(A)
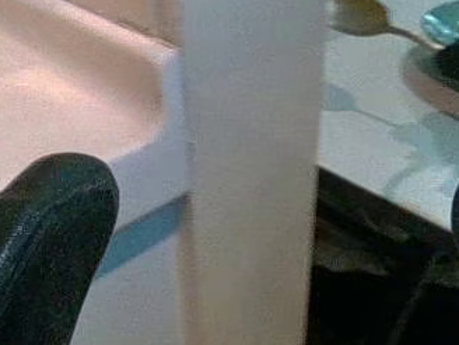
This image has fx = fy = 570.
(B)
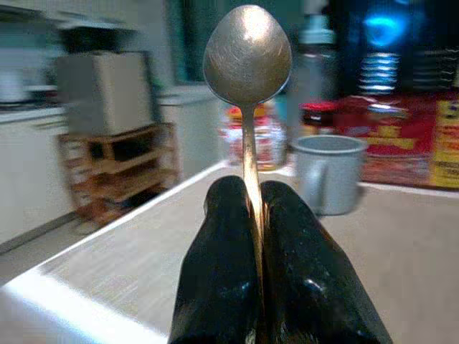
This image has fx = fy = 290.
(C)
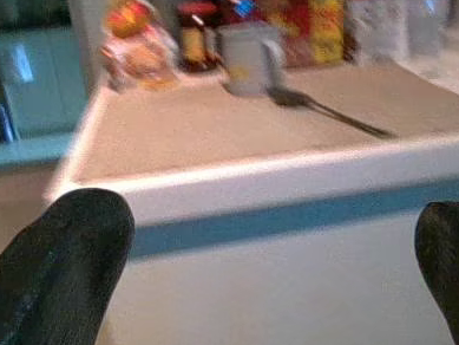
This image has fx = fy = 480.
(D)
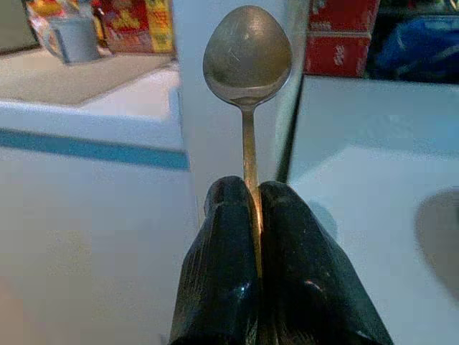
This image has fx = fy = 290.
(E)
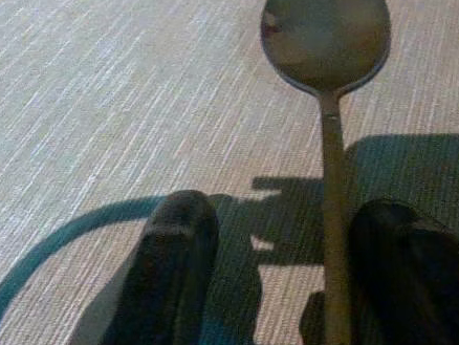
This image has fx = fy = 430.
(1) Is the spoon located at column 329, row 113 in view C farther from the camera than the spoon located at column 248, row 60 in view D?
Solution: Yes.
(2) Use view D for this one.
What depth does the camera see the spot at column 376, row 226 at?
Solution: 274mm.
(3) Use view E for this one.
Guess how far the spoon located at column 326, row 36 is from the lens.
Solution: 143mm.
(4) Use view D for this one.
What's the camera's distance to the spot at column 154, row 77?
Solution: 460mm.
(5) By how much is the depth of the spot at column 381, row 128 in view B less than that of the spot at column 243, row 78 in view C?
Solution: 224mm.
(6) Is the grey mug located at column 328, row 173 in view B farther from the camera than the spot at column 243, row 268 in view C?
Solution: No.
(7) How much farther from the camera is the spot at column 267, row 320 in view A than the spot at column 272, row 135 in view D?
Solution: 115mm.
